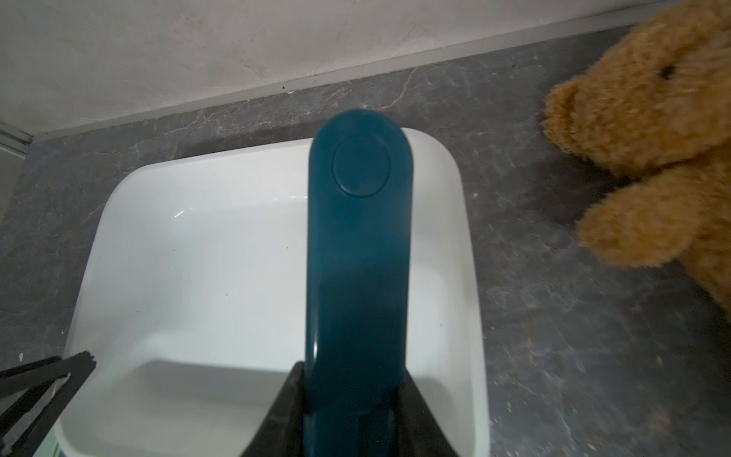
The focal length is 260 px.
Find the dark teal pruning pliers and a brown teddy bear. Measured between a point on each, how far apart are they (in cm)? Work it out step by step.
Dark teal pruning pliers: pixel (357, 237), depth ≈ 7.3 cm
Brown teddy bear: pixel (653, 138), depth ≈ 17.7 cm
Gap in the image plane ≈ 21.6 cm
Depth gap = 17.7 - 7.3 = 10.4 cm
Straight-line distance = √(gap in the image plane² + depth gap²) = √(21.6² + 10.4²) = 24.0 cm
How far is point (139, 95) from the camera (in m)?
0.396
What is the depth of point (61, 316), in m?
0.333
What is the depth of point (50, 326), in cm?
33.3
